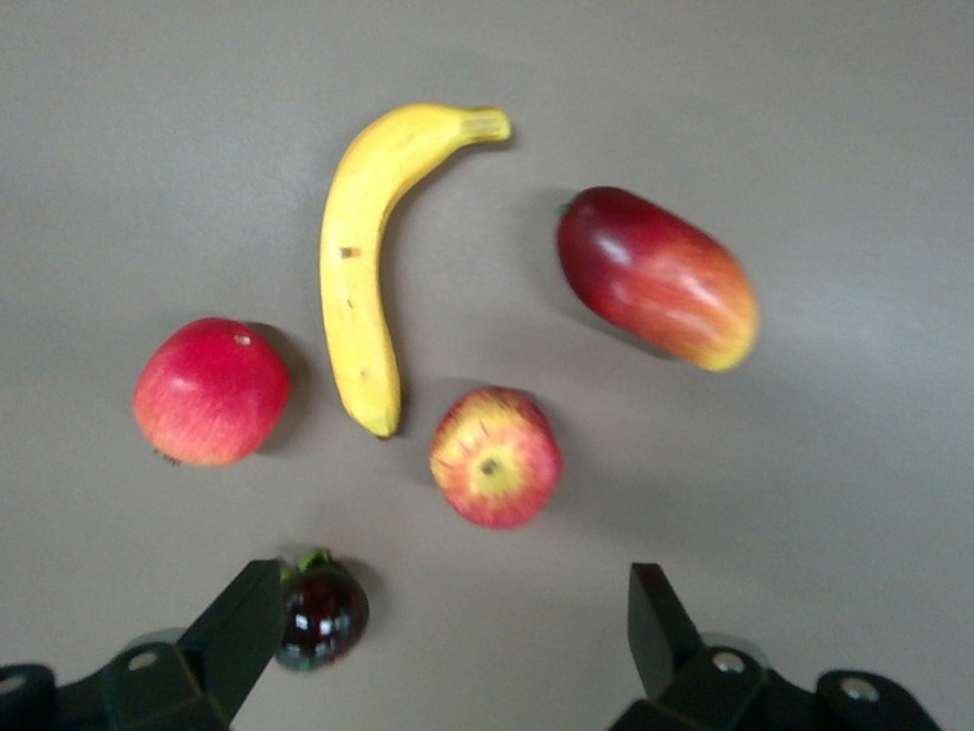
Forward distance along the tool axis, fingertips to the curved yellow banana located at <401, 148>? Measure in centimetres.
15.4 centimetres.
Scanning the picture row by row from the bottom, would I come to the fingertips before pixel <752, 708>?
No.
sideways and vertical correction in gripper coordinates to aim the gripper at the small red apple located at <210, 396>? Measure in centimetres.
Left 13.0 centimetres, up 3.8 centimetres.
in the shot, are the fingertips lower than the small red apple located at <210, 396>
Yes.
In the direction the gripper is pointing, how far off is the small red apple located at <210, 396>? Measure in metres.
0.132 metres.
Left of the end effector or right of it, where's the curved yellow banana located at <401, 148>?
Left.
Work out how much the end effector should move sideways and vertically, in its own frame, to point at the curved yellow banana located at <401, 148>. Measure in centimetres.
Left 3.7 centimetres, up 16.5 centimetres.
